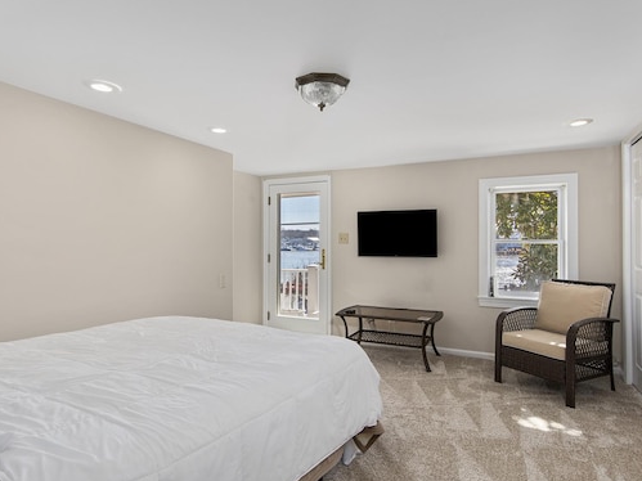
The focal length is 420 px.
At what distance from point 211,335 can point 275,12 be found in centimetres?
168

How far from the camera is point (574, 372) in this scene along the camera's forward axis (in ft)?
10.5

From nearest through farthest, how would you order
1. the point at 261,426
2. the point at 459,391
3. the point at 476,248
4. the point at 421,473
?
the point at 261,426
the point at 421,473
the point at 459,391
the point at 476,248

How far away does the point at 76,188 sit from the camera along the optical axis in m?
2.82

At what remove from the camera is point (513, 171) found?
438 cm

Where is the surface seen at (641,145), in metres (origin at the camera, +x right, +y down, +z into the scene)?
(2.57, -0.76, 3.37)

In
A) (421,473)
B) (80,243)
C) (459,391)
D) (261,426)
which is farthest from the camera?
(459,391)

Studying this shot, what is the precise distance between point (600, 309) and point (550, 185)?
136 centimetres

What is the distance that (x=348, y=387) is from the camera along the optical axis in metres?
2.04

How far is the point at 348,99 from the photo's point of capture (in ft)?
8.97

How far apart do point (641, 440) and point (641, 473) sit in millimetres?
474

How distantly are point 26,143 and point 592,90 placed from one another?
3449 millimetres

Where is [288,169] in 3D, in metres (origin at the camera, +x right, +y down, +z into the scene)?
(-0.40, -0.89, 5.27)

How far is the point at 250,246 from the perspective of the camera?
18.3ft

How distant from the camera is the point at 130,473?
3.49 ft

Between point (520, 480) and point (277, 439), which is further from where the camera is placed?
point (520, 480)

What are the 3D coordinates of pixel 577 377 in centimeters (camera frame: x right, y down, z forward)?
(196, 105, 324)

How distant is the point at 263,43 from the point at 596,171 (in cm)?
360

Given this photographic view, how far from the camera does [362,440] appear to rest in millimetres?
2272

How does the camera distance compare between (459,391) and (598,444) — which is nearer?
(598,444)

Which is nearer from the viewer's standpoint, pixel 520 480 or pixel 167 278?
pixel 520 480

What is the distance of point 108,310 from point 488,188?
12.3 feet

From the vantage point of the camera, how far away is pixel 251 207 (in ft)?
18.4
